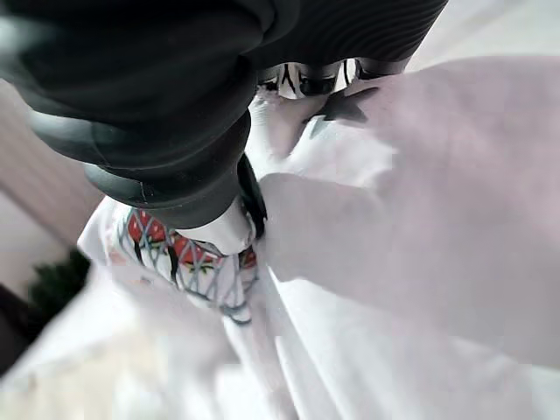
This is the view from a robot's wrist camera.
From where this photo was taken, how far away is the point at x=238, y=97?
~0.052 m

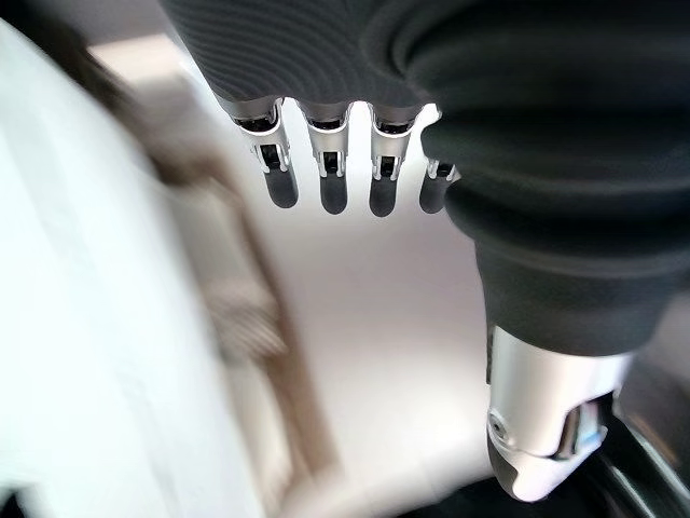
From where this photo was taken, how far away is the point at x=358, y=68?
~0.067 m

